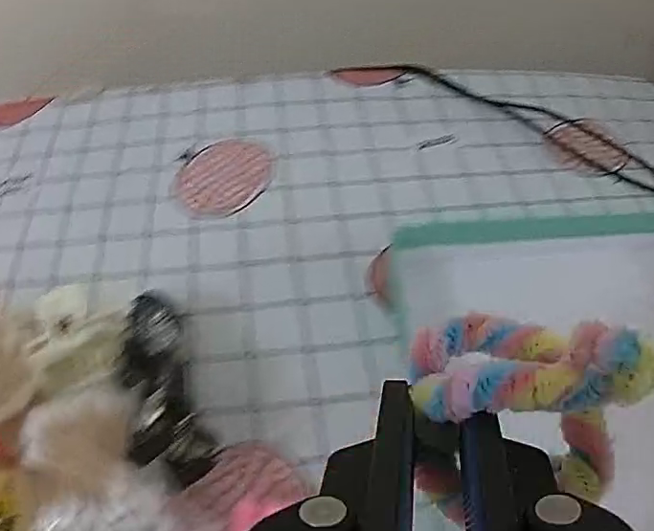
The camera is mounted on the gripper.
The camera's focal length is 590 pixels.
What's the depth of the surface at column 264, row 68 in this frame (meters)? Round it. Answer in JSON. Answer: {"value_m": 0.54}
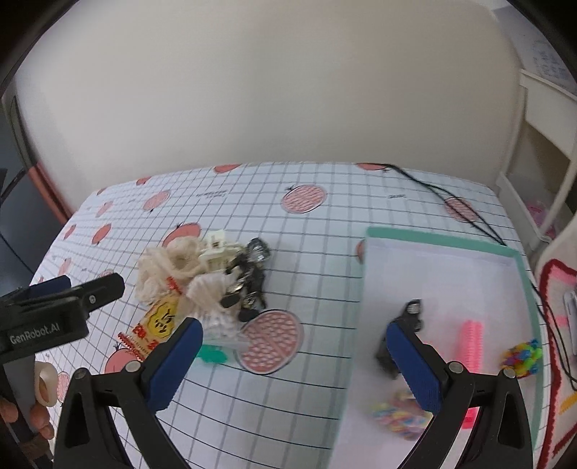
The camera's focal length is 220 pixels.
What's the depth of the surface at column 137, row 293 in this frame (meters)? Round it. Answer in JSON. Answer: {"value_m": 0.24}
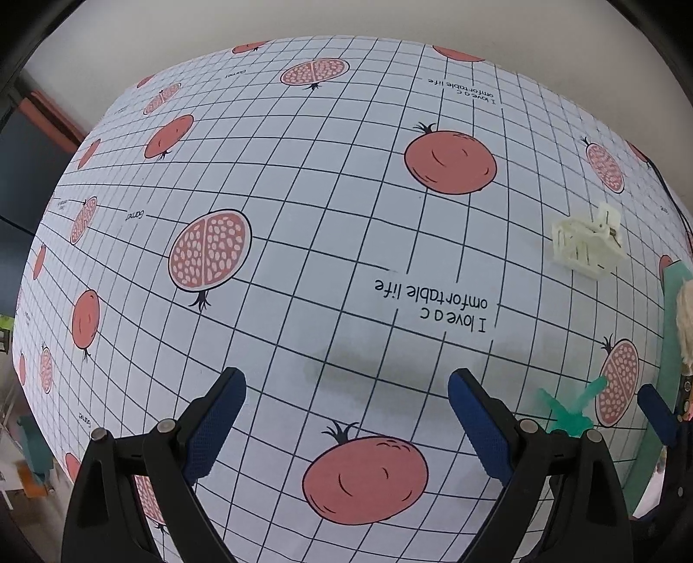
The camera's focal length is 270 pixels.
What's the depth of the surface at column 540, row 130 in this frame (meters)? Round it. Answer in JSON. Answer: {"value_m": 0.16}
